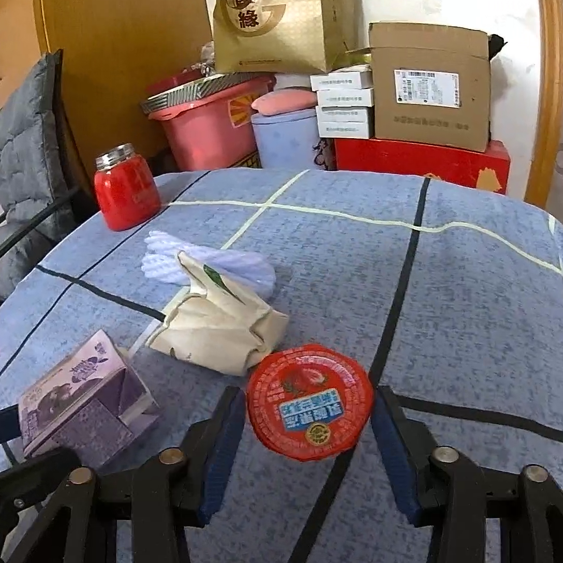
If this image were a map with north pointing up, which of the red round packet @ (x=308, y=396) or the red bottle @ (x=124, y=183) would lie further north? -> The red bottle
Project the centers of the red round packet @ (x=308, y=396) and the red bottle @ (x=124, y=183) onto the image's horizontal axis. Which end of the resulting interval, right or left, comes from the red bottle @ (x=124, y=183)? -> Left
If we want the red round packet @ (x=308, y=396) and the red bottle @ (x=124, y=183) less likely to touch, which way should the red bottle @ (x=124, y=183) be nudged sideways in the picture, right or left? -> Left
